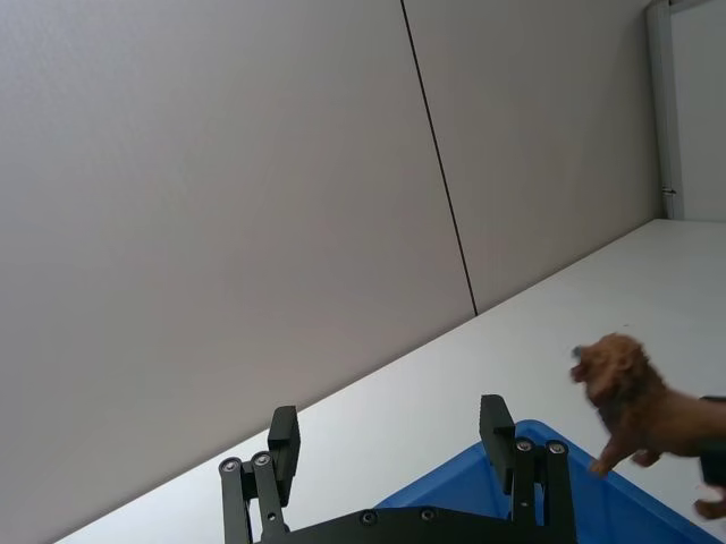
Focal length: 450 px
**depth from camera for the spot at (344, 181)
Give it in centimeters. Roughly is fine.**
54 centimeters.

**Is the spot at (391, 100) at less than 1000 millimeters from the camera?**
Yes.

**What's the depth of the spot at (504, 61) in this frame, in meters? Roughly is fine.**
0.61 meters.

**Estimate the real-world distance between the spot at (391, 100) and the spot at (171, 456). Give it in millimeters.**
489 millimeters.

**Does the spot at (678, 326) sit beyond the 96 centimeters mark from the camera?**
No.

